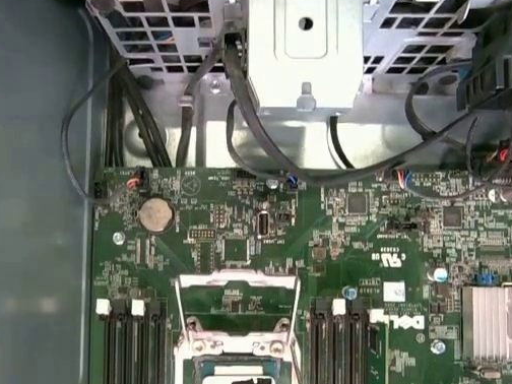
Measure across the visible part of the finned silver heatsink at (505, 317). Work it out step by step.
Real size ≈ 4.3 cm
Opposite edges: (505, 286), (505, 360)
Apparent size = 360 - 286 = 74 px
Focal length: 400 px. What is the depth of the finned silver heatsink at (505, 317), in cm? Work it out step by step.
Depth = focal length · real size / apparent size = 400 · 4.3 / 74 = 23.2 cm
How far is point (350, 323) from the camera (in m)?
0.237
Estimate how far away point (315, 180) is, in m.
0.230
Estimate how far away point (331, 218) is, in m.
0.246
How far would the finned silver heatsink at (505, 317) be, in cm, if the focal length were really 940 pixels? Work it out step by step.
Depth = focal length · real size / apparent size = 940 · 4.3 / 74 = 54.6 cm
